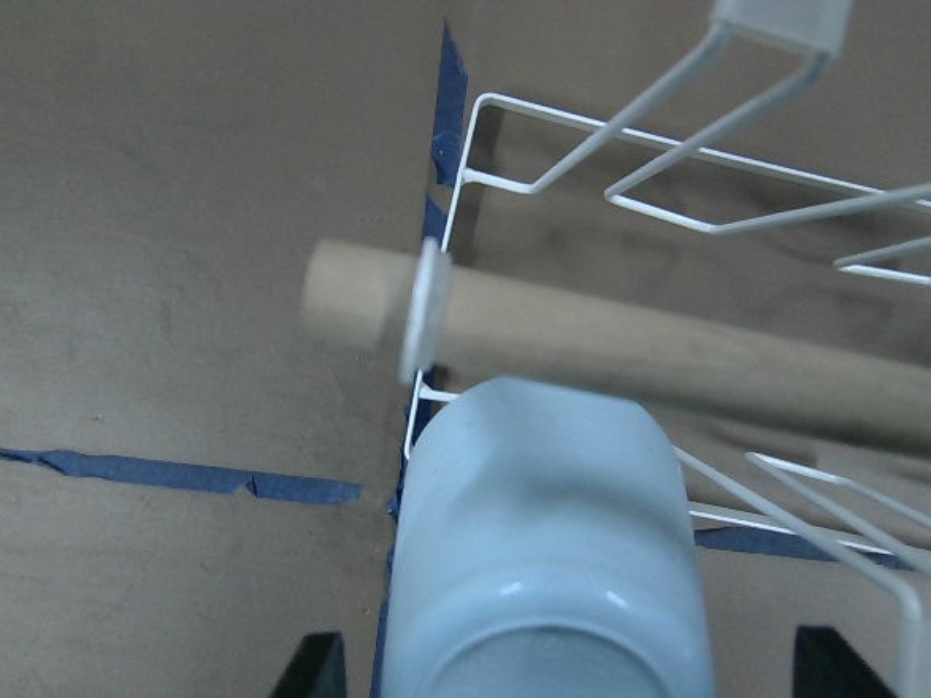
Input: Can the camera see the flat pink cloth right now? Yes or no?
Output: No
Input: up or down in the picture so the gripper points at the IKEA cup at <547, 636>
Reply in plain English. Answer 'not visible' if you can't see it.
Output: I'd say up.
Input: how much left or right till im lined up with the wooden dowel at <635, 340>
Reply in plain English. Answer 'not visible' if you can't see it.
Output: 0.2 inches to the right or so.
